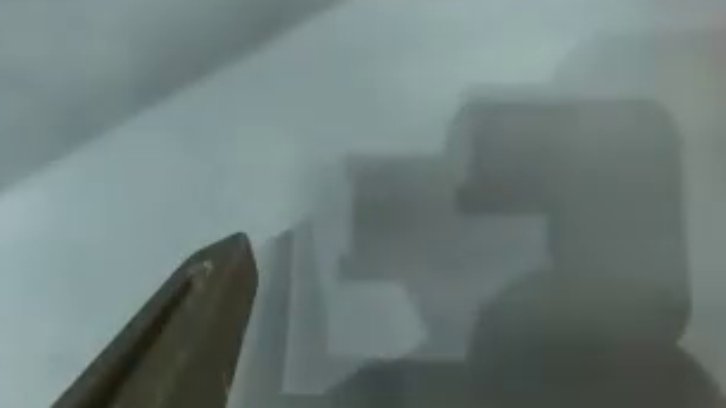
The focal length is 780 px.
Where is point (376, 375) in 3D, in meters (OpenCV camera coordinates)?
(0.003, 0.033, 0.147)

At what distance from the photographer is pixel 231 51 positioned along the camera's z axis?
0.19 m

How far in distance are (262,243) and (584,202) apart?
0.07m

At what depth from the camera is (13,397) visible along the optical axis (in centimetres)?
16.8

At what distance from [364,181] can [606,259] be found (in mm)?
52

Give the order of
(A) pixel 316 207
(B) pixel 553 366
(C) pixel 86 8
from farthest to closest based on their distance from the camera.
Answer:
(C) pixel 86 8
(A) pixel 316 207
(B) pixel 553 366

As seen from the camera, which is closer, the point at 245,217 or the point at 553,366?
the point at 553,366

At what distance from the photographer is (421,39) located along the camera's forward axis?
17.4 cm

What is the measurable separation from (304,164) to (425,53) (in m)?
0.04

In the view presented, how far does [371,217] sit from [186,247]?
40 millimetres

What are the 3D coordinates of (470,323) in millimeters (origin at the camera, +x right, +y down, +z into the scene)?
(21, 23, 146)

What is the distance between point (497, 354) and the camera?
0.14 metres

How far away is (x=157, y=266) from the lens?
17.0cm

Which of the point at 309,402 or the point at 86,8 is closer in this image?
the point at 309,402

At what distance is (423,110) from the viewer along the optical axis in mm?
167

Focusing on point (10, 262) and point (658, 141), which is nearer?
point (658, 141)

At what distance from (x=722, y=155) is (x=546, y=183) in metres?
0.03

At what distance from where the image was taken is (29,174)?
0.19m

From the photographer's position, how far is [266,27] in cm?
18.6

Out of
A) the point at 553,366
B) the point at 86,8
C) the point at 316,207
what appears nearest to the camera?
the point at 553,366

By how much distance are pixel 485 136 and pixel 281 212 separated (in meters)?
0.04

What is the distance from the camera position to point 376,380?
0.482 feet

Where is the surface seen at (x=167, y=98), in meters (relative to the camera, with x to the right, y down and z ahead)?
(-0.042, -0.023, 0.186)
